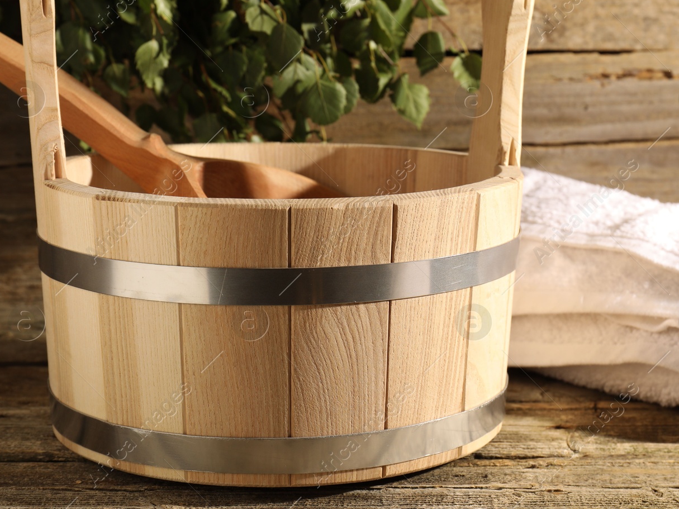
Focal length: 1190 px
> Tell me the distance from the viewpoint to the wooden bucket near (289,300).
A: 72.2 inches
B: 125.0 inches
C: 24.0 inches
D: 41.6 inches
C
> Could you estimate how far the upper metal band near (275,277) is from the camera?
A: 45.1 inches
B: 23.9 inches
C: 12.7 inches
B
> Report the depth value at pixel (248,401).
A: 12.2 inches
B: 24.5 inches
B
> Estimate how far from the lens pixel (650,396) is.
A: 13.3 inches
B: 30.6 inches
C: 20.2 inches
B
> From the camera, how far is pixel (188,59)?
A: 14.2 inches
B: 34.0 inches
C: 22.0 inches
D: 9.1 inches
B
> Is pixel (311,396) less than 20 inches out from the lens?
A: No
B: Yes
A
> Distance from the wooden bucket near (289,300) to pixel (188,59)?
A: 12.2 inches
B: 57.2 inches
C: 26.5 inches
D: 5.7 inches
A
